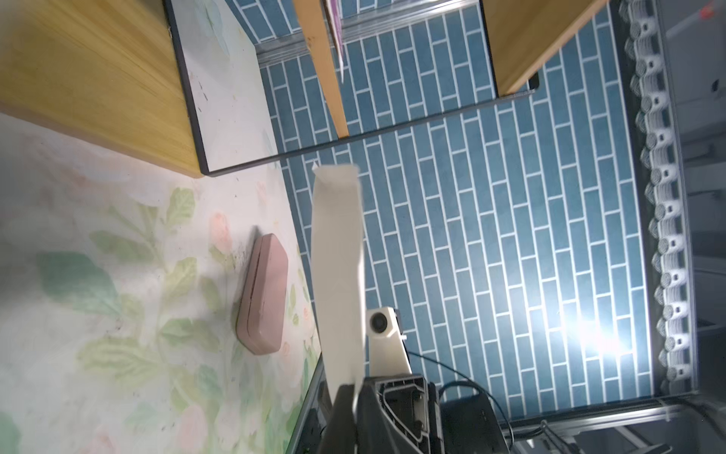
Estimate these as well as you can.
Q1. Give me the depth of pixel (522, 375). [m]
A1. 0.670 m.

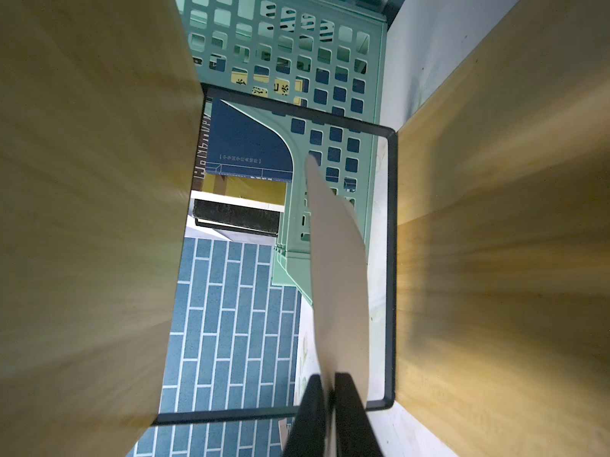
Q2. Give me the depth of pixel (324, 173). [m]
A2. 0.275 m.

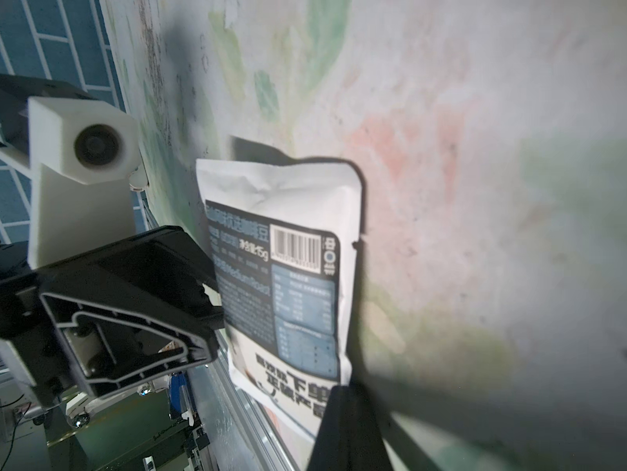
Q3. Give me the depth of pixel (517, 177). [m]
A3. 0.042 m.

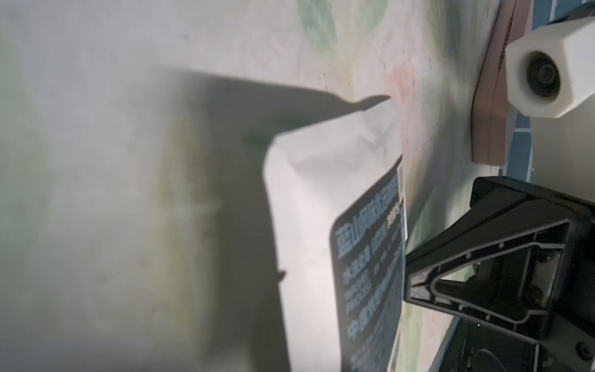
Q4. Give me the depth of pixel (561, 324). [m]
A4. 0.135 m.

